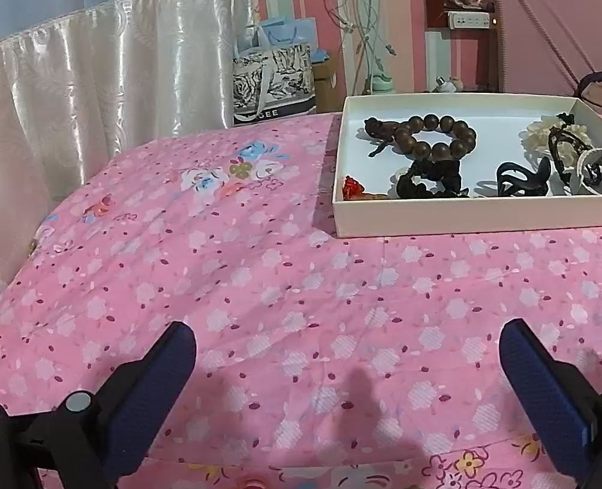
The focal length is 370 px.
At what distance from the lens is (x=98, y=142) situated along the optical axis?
49.3 cm

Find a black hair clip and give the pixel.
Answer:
(523, 178)

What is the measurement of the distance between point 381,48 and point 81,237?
1132 millimetres

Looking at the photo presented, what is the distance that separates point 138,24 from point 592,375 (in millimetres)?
703

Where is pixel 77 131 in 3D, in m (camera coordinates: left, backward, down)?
(0.324, -0.440, -0.152)

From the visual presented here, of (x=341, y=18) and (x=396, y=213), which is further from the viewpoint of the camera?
(x=341, y=18)

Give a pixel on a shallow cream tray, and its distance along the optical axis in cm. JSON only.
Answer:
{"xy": [502, 216], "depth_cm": 25.4}

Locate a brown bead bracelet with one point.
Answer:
[433, 135]

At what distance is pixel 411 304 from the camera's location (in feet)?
0.759

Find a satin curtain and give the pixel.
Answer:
(16, 127)

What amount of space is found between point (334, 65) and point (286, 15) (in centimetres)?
27.0

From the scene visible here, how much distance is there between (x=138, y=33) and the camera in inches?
19.68

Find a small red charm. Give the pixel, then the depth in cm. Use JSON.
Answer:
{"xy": [355, 187], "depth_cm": 32.6}

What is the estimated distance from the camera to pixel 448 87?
3.585ft

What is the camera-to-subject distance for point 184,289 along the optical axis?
0.274m

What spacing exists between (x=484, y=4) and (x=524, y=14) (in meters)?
0.151

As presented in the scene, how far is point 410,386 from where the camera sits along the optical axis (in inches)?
7.36

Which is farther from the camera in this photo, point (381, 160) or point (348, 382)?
point (381, 160)

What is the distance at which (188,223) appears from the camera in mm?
327

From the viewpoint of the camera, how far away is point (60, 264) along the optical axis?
317 millimetres

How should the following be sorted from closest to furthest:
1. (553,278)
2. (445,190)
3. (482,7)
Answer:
1. (553,278)
2. (445,190)
3. (482,7)

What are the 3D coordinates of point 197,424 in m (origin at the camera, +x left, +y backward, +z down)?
(0.061, -0.189, 0.103)
